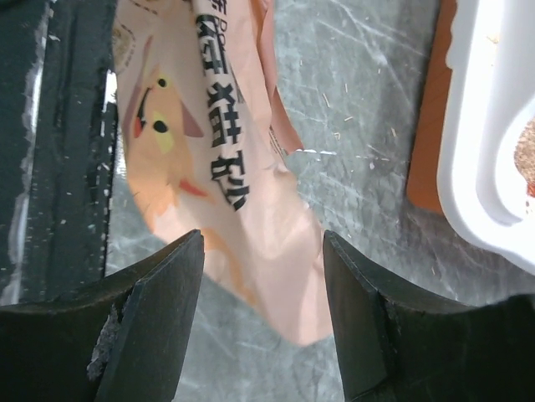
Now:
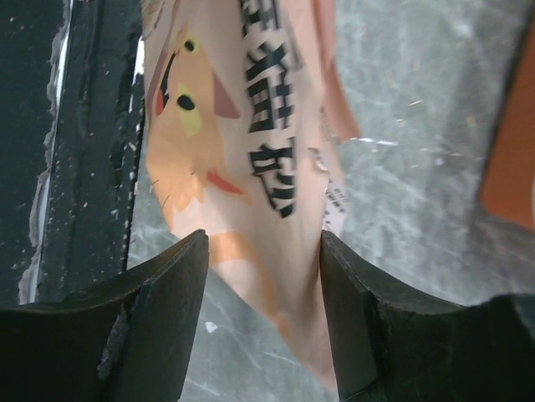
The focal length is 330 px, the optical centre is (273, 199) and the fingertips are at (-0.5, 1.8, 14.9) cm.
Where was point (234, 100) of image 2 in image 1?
[199, 123]
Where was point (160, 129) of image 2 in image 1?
[138, 149]
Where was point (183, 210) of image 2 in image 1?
[162, 215]
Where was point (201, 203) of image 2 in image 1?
[176, 207]
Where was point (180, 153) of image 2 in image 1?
[157, 168]
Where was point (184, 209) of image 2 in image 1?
[163, 214]
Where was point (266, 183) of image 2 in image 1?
[222, 186]
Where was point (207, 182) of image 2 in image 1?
[180, 189]
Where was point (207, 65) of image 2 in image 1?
[176, 97]
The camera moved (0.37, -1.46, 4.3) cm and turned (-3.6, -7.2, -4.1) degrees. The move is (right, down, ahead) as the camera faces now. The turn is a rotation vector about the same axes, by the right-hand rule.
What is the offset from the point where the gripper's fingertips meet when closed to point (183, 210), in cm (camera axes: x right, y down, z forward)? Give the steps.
In image 1: (162, 215)
Lens distortion: small
With the camera's turn undone = (162, 215) rotated by (3.6, 7.2, 4.1) degrees = (206, 188)
Shift in x = 206 - 183 = 23 px
Pixels from centre = 206 - 273 = -67 px
Depth = (focal length * move right - pixels from centre * move ahead) / shift = (330 * 0.37 - (-67) * 4.3) / 23 = (122.1 - (-288.1)) / 23 = 410.2 / 23 = 17.8 cm
Right of the camera = (x - centre x) * depth / focal length = (183 - 273) * 17.8 / 330 = -4.9 cm
Down from the camera = (y - centre y) * depth / focal length = (210 - 199) * 17.8 / 330 = 0.6 cm
From the fingertips = (right, down, depth) - fingertips = (-4.9, 0.6, 17.8) - (-0.5, 1.8, 14.9) = (-4.4, -1.2, 2.9) cm
Would the fingertips close on that exact spot? no
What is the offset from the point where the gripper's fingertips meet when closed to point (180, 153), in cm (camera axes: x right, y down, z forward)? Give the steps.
In image 1: (157, 168)
Lens distortion: small
With the camera's turn undone = (157, 168) rotated by (3.6, 7.2, 4.1) degrees = (204, 142)
Shift in x = 204 - 180 = 24 px
Pixels from centre = 204 - 273 = -69 px
Depth = (focal length * move right - pixels from centre * move ahead) / shift = (330 * 0.37 - (-69) * 4.3) / 24 = (122.1 - (-296.7)) / 24 = 418.8 / 24 = 17.4 cm
Right of the camera = (x - centre x) * depth / focal length = (180 - 273) * 17.4 / 330 = -4.9 cm
Down from the camera = (y - centre y) * depth / focal length = (153 - 199) * 17.4 / 330 = -2.4 cm
From the fingertips = (right, down, depth) - fingertips = (-4.9, -2.4, 17.4) - (-0.5, 1.8, 14.9) = (-4.4, -4.2, 2.5) cm
Would the fingertips close on that exact spot? no
